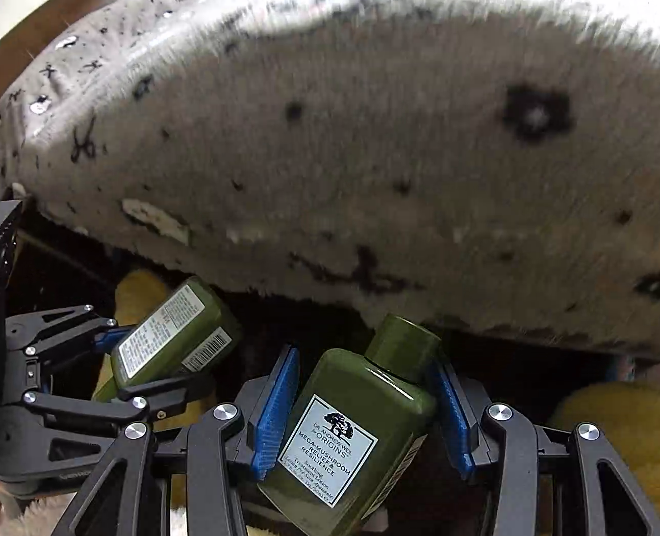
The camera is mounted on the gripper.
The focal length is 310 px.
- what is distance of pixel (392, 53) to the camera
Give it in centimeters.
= 10.2
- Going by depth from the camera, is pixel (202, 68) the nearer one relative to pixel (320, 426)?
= nope
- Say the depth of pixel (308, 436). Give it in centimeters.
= 9.0
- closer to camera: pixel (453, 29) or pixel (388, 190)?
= pixel (453, 29)
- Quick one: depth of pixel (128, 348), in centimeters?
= 15.0
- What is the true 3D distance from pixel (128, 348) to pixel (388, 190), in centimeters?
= 16.5
